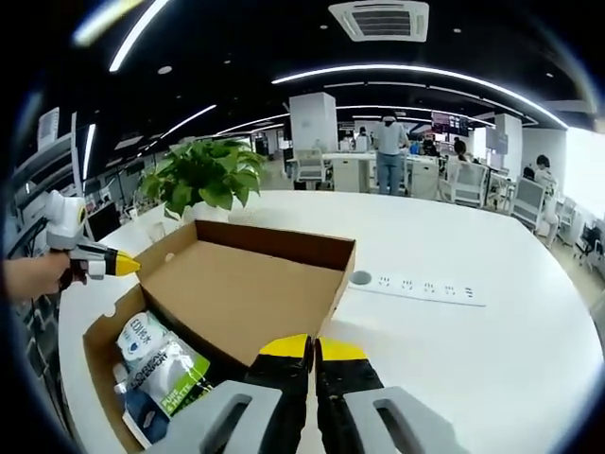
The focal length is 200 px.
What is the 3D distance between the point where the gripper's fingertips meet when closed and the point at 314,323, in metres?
0.045

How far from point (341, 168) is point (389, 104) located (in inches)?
151.87

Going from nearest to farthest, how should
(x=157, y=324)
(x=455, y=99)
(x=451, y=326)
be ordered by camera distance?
1. (x=157, y=324)
2. (x=451, y=326)
3. (x=455, y=99)

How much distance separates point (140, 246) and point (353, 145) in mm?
5229

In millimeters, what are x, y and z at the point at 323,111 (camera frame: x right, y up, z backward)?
(295, 3306, -4220)

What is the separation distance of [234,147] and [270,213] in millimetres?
290

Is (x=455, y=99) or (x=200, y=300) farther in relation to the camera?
(x=455, y=99)

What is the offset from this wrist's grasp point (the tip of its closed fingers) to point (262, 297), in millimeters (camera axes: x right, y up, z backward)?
(-63, -2, -73)

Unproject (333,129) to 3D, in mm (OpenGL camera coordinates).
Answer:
(558, 2995, -4629)

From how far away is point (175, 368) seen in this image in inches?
5.32

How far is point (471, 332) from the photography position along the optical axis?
203mm

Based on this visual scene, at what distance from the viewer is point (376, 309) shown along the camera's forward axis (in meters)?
0.283

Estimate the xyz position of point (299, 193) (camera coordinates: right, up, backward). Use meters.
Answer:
(-0.061, 0.238, -0.940)

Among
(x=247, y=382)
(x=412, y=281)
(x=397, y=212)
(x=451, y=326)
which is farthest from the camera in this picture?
(x=397, y=212)

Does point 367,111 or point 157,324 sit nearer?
point 157,324

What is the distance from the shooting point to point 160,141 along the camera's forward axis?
164.19 inches

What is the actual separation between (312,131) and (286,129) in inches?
36.54

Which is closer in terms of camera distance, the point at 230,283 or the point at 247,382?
the point at 247,382

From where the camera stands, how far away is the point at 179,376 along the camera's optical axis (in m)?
0.127

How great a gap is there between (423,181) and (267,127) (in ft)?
14.973

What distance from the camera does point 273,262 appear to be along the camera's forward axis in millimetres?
248

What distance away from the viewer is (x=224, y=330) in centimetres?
16.6

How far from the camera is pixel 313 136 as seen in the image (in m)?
4.518

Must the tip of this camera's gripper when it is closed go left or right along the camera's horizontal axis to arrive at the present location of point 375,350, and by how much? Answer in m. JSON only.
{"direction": "right", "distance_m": 0.070}

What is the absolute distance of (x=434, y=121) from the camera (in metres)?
2.194

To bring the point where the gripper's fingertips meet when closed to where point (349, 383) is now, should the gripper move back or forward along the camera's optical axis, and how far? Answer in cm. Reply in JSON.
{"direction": "back", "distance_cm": 6.5}

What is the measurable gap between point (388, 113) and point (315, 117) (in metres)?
2.904
